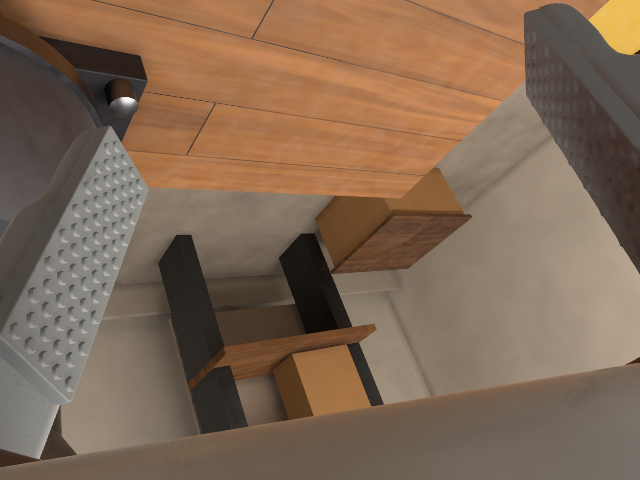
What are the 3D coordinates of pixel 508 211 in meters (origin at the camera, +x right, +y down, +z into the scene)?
(1.157, -0.175, 3.384)

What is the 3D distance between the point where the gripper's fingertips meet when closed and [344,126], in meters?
0.848

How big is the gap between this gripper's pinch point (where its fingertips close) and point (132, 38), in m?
0.602

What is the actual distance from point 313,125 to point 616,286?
8.349 feet

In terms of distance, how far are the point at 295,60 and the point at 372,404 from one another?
2.237 meters

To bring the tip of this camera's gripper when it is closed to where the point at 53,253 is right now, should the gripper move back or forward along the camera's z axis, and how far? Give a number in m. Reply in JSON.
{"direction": "back", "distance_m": 0.032}

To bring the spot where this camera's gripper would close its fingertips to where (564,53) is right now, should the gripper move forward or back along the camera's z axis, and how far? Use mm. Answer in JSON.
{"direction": "back", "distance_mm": 34}

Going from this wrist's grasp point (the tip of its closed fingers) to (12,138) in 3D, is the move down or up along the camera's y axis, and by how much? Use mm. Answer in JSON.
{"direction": "up", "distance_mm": 53}

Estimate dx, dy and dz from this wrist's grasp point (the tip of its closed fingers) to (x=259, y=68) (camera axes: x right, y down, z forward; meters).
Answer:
(-0.084, -0.209, 0.636)

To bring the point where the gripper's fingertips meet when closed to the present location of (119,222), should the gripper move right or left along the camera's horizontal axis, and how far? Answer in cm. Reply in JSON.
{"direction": "left", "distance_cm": 4.9}

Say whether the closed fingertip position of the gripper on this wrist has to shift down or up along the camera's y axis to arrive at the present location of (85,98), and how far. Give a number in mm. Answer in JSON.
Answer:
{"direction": "up", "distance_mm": 117}

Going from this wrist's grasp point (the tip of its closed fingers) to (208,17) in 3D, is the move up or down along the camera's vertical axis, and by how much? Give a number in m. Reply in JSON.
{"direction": "up", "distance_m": 0.239}

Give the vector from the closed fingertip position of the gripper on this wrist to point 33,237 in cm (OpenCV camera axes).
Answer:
(-5.7, 3.3, -3.1)

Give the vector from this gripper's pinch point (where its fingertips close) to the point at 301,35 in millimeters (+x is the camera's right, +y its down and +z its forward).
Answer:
(-24, -246, 610)

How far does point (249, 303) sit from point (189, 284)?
2.535 ft

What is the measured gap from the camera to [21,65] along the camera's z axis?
505mm

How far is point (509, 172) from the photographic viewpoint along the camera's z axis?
337.4cm

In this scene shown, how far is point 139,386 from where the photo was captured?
2.831 metres

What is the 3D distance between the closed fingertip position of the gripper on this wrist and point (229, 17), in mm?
605

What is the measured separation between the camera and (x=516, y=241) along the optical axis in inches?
131.68
